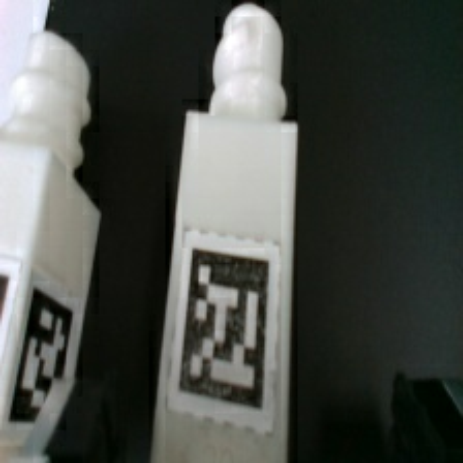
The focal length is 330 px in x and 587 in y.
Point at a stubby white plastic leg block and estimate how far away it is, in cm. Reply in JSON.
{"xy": [224, 391], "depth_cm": 7.4}
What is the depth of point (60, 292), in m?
0.098
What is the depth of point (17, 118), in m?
0.098
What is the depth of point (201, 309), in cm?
7.8
